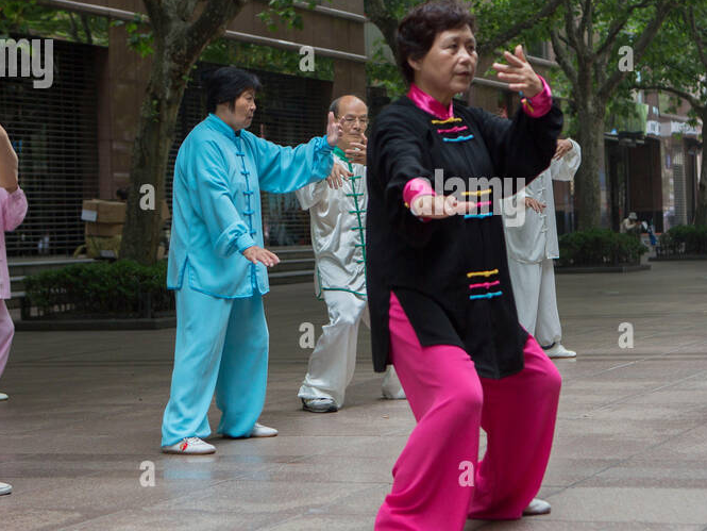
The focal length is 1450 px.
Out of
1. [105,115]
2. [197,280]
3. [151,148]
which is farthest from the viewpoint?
[105,115]

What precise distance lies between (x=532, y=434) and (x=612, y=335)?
331 inches

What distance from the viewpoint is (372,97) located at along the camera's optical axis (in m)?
22.1

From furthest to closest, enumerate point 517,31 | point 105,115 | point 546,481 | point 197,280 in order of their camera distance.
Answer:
point 105,115 → point 517,31 → point 197,280 → point 546,481

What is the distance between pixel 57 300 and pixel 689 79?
20.5 m

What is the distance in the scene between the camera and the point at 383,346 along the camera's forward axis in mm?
4858

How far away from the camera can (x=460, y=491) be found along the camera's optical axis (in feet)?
15.4

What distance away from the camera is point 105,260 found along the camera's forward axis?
64.4ft

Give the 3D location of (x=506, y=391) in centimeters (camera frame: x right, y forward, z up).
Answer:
(53, 498, -43)

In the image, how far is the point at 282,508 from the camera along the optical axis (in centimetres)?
564

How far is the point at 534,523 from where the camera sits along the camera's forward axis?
5118 mm

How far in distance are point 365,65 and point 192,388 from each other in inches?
995

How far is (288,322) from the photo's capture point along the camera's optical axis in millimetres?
16382

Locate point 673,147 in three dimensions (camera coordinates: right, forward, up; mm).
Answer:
(11682, 52288, 4313)

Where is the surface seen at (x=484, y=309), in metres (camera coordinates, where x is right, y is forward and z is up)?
(0.44, 4.81, -0.15)

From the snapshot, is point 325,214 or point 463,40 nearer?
point 463,40

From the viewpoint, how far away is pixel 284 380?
418 inches

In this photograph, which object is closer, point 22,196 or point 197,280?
point 197,280

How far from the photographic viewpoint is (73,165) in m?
24.5

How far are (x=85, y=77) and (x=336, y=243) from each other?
659 inches

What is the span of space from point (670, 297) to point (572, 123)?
52.2ft

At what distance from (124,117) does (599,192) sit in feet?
28.6

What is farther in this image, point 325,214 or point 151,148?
point 151,148
